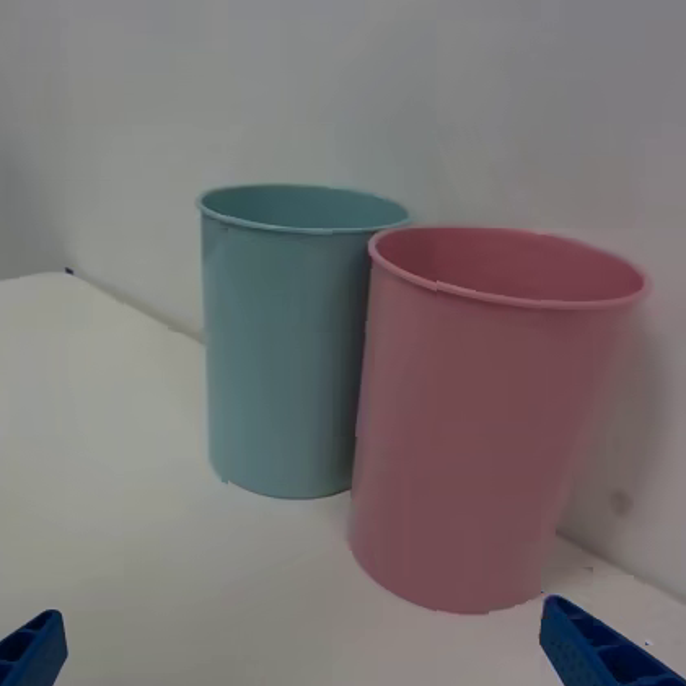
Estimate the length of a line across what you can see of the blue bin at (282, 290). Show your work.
Physical size ≈ 26.3 cm
Edges: (303, 186), (303, 497)
Apparent size = 497 - 186 = 311 px
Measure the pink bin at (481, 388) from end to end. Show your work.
Physical size ≈ 26.0 cm
Edges: (483, 611), (511, 229)
Apparent size = √((511 - 483)² + (611 - 229)²) = 383 px
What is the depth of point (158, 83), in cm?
68.9
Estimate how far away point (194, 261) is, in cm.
74.9
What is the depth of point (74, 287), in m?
0.940
